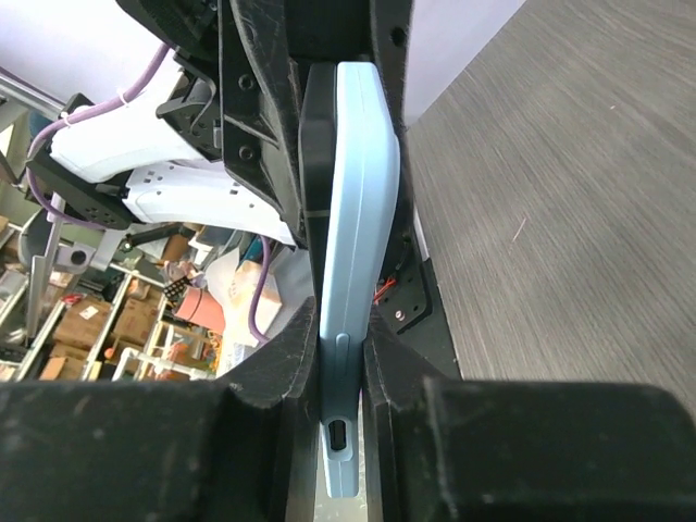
1. please estimate depth for the case located at [353, 207]
A rough figure will do.
83 mm.
2. please estimate depth for point [531, 250]
A rough figure will do.
361 mm.
3. please estimate depth for point [350, 92]
A rough figure will do.
93 mm.
4. please estimate depth for point [608, 301]
A rough figure will do.
288 mm.
5. please estimate depth for point [59, 437]
A rough figure will do.
31 mm.
6. please estimate depth for point [90, 207]
A rough figure will do.
461 mm.
